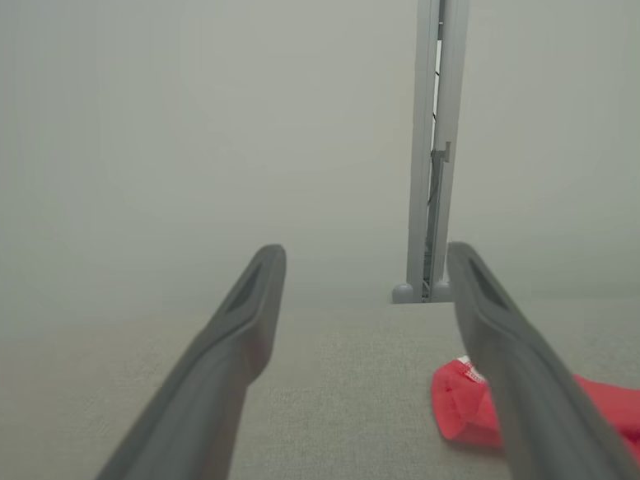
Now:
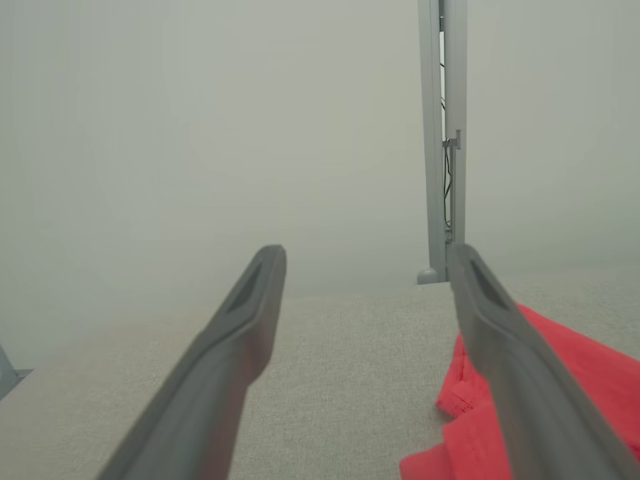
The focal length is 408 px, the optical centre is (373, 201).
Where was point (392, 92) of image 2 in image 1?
[382, 96]
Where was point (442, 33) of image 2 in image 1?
[440, 40]
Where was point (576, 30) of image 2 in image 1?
[577, 50]
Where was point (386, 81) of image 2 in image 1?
[377, 84]
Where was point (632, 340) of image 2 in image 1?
[628, 386]
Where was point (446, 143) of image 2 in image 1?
[433, 154]
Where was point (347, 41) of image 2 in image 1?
[339, 37]
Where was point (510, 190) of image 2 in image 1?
[495, 209]
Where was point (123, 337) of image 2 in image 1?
[60, 344]
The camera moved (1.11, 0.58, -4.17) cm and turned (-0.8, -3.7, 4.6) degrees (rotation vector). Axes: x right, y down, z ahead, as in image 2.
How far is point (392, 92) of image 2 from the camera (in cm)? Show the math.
Match in image 1: (382, 96)
Lens distortion: small
With the camera's turn undone = (382, 96) rotated by (0.8, 3.7, -4.6) degrees = (400, 88)
Shift in x = 400 - 392 = 8 px, too small to triangulate
Depth by eye: about 67.8 cm
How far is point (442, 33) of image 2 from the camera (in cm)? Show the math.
Match in image 1: (440, 40)
Lens distortion: small
With the camera's turn undone = (440, 40) rotated by (0.8, 3.7, -4.6) degrees = (454, 25)
Shift in x = 454 - 442 = 12 px
Pixels from centre = 454 - 373 = 81 px
Depth = (focal length * move right - pixels from centre * move ahead) / shift = (408 * 1.11 - 81 * (-4.17)) / 12 = (452.88 - (-337.77)) / 12 = 790.65 / 12 = 65.9 cm
